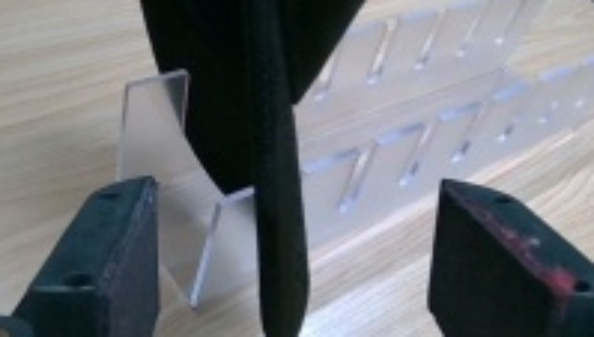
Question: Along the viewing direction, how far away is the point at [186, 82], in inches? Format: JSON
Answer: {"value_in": 10.2}

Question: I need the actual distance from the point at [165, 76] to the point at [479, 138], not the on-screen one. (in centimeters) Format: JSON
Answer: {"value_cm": 16.3}

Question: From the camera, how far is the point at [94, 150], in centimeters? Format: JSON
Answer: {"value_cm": 30.4}

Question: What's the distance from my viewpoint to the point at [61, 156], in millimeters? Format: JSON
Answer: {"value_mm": 295}

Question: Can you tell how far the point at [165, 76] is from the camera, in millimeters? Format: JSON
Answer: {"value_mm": 252}

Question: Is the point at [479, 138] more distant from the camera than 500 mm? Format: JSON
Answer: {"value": false}

